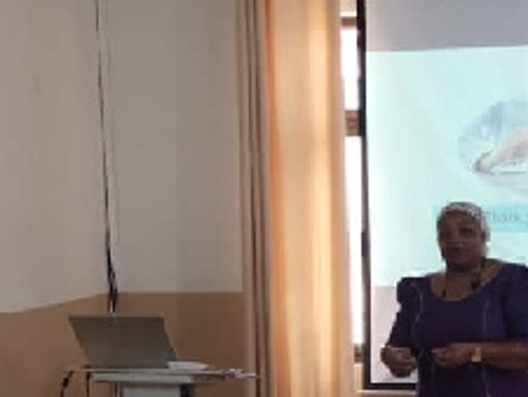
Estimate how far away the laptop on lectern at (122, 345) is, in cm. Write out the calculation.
Endpoints: (77, 342), (171, 342)
Real size ≈ 28.7 cm
Size in the image = 171 − 77 = 94 px
Focal length ≈ 970 px
Distance from the camera = focal length × real size / size in the image = 970 × 28.7 / 94 = 296.2 cm
